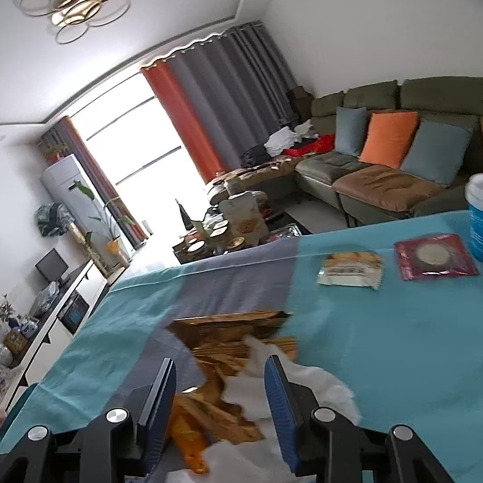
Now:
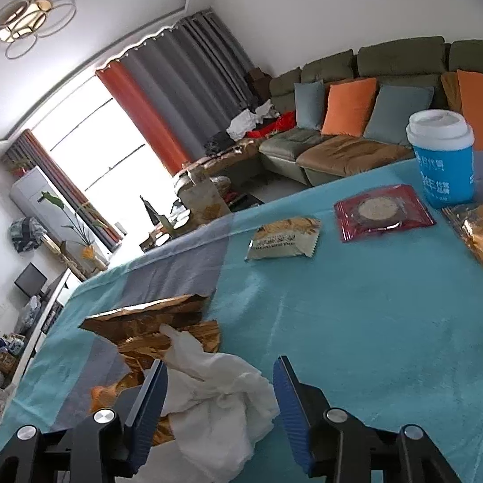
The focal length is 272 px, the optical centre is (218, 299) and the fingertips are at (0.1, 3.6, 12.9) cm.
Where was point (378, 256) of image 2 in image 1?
[432, 297]
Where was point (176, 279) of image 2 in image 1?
[241, 291]
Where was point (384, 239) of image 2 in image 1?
[437, 282]
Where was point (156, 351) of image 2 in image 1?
[232, 359]
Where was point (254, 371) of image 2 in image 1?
[343, 385]
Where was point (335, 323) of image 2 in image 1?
[397, 350]
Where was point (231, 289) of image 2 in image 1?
[303, 310]
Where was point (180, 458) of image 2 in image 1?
[268, 458]
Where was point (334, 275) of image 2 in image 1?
[396, 308]
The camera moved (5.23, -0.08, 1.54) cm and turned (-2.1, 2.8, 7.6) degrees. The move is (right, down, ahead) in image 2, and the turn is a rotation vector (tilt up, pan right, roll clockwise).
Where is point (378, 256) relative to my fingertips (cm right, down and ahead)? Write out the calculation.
Same point in image 1: (432, 297)
Lens distortion: too large to triangulate
Estimated depth ≈ 16.1 cm
Right of the camera ≈ 10.9 cm
Down from the camera ≈ -2.9 cm
Offset = (right, down, depth) − fingertips = (10.9, -2.9, 16.1) − (0.1, 3.6, 12.9) = (10.8, -6.5, 3.2) cm
Between the fingers? no
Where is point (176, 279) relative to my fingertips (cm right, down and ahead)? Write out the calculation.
Same point in image 1: (241, 291)
Lens distortion: small
Corrected for the turn = (241, 291) rotated by (2.1, -2.8, -7.6) degrees = (226, 279)
Parallax in x = 226 − 176 = 50 px
Pixels from centre = 226 − 218 = 8 px
Depth = (focal length × move right − pixels from centre × move ahead) / parallax = (272 × 5.23 − 8 × 1.54) / 50 = (1422.56 − 12.32) / 50 = 1410.24 / 50 = 28.2 cm
Right of the camera = (x − centre x) × depth / focal length = (176 − 218) × 28.2 / 272 = -4.4 cm
Down from the camera = (y − centre y) × depth / focal length = (279 − 299) × 28.2 / 272 = -2.1 cm
Offset = (right, down, depth) − fingertips = (-4.4, -2.1, 28.2) − (0.1, 3.6, 12.9) = (-4.5, -5.7, 15.3) cm
Between the fingers? no
